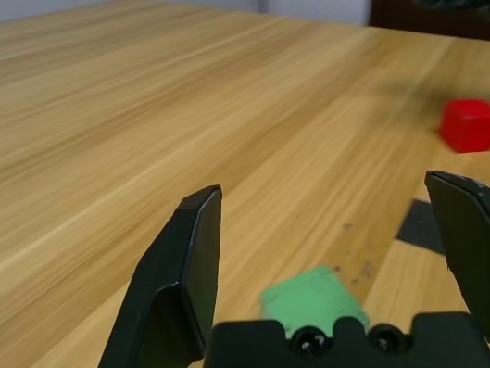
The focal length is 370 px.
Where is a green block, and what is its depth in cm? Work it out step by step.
Position in the image: (311, 300)
Opposite edges: (261, 316), (351, 294)
Size in pixels = √((351 - 261)² + (316 - 294)²) = 93 px
Real size ≈ 5.5 cm
Distance = focal length × real size / size in pixels = 370 × 5.5 / 93 = 21.9 cm
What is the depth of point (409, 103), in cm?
45.2
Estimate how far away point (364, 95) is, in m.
0.47
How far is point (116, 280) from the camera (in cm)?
22.1
